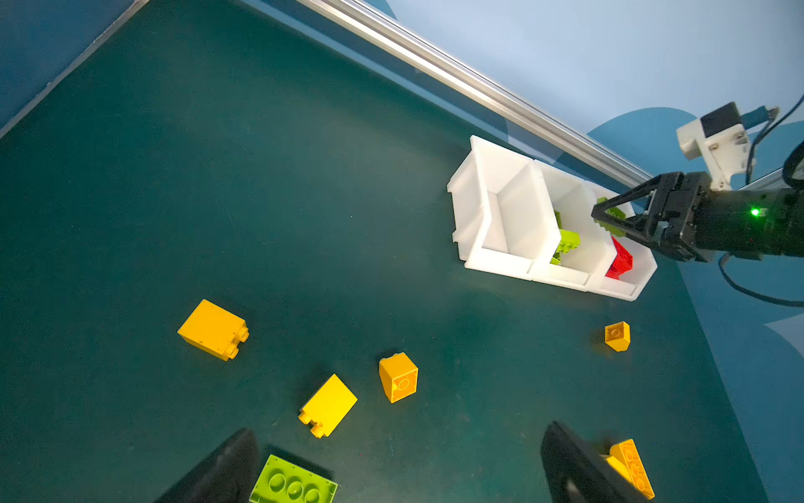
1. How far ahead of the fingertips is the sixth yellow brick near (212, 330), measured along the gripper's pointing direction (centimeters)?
12.0 cm.
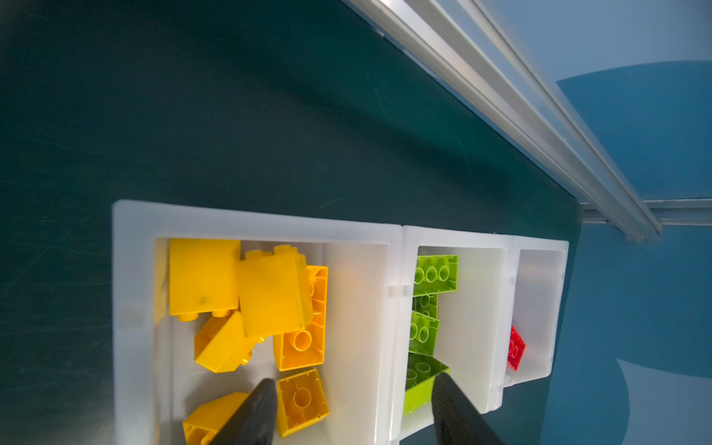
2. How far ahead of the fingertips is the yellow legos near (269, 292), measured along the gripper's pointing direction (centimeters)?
4.6 cm.
